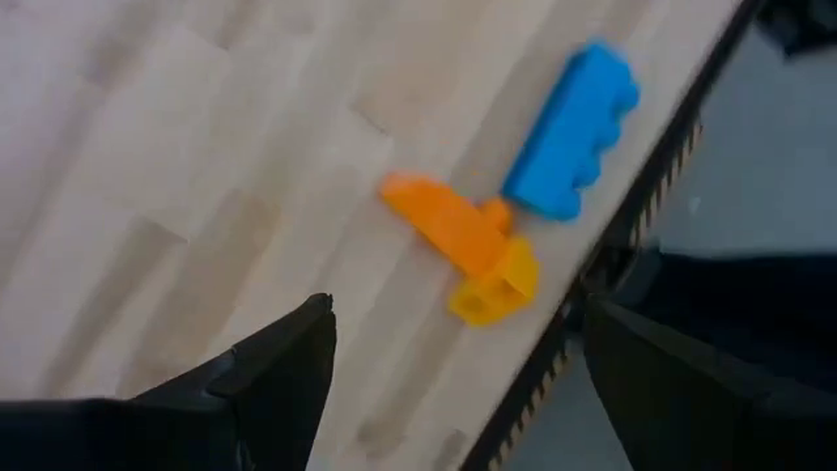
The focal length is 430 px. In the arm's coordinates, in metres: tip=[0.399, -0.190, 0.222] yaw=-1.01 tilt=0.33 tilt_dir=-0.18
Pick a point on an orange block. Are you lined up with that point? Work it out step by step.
Orange block: pixel (450, 224)
Spot straight below the gripper: (371, 233)
Error right in the image ≈ 0.054 m
Error up in the image ≈ 0.009 m
Image right, in the arm's axes = (cos(yaw), sin(yaw)) = (cos(-1.01), sin(-1.01)) = (0.532, -0.847)
Image up, in the arm's axes = (-sin(yaw), cos(yaw)) = (0.847, 0.532)
Move = error right × image right + error up × image up = 0.054 × (0.532, -0.847) + 0.009 × (0.847, 0.532) = (0.036, -0.041) m
New position = tip + move = (0.399, -0.190) + (0.036, -0.041) = (0.435, -0.231) m
Distance to move = √(0.036² + (-0.041)²) = 0.055 m
Lined up (within 0.02 m)? 0.055 ≥ 0.02, so no
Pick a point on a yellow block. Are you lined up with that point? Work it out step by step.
Yellow block: pixel (497, 288)
Spot straight below the gripper: (371, 233)
Error right in the image ≈ 0.085 m
Error up in the image ≈ -0.037 m
Image right, in the arm's axes = (cos(yaw), sin(yaw)) = (cos(-1.01), sin(-1.01)) = (0.532, -0.847)
Image up, in the arm's axes = (-sin(yaw), cos(yaw)) = (0.847, 0.532)
Move = error right × image right + error up × image up = 0.085 × (0.532, -0.847) + (-0.037) × (0.847, 0.532) = (0.014, -0.092) m
New position = tip + move = (0.399, -0.190) + (0.014, -0.092) = (0.413, -0.282) m
Distance to move = √(0.014² + (-0.092)²) = 0.093 m
Lined up (within 0.02 m)? 0.093 ≥ 0.02, so no
